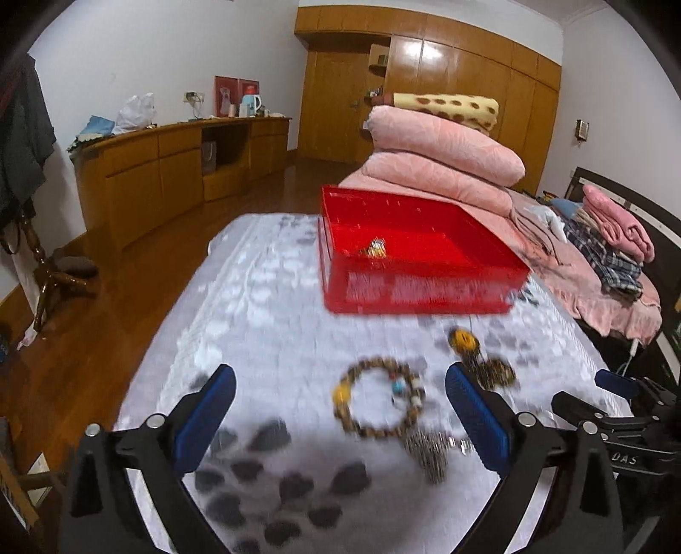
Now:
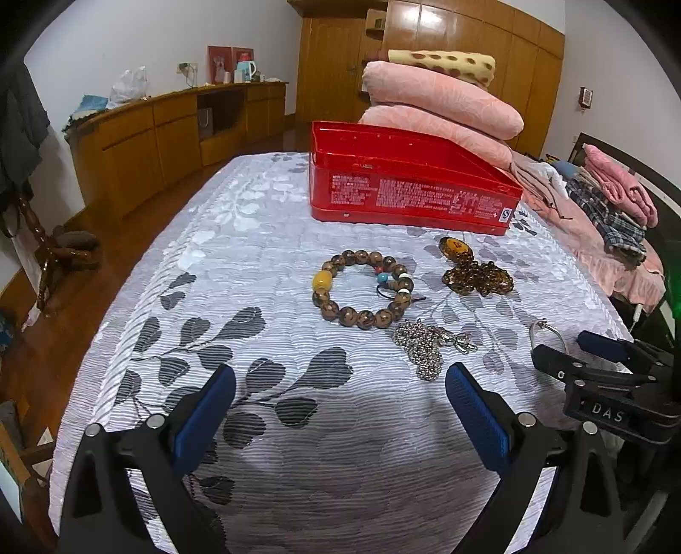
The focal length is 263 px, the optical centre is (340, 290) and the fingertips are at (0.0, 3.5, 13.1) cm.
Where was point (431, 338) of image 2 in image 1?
[439, 445]
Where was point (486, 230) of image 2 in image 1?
[492, 311]
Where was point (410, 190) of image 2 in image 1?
[423, 284]
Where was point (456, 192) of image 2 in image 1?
[466, 283]
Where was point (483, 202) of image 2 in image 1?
[491, 288]
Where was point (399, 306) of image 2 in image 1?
[412, 418]
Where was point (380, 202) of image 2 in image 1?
[393, 296]
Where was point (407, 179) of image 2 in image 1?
[421, 274]
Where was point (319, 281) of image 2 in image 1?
[339, 395]
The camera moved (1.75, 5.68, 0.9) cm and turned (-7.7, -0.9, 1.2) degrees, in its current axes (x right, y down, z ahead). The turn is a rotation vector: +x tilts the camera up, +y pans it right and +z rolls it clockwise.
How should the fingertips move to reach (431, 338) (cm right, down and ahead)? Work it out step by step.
In image 1: (439, 445)
Lens distortion: too large to triangulate
Depth ~ 15.7 cm
Right of the camera ~ 5.7 cm
Down from the camera ~ 3.0 cm
Offset = (right, down, depth) - fingertips = (5.7, 3.0, 15.7) - (0.0, 3.5, 13.1) = (5.7, -0.5, 2.6) cm
Would the fingertips close on that exact spot? no
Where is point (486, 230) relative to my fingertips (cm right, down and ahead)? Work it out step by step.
In image 1: (492, 311)
Lens distortion: too large to triangulate
Depth ~ 27.4 cm
Right of the camera ~ 17.5 cm
Down from the camera ~ -7.1 cm
Offset = (right, down, depth) - fingertips = (17.5, -7.1, 27.4) - (0.0, 3.5, 13.1) = (17.5, -10.6, 14.3) cm
Would the fingertips close on that exact spot? no
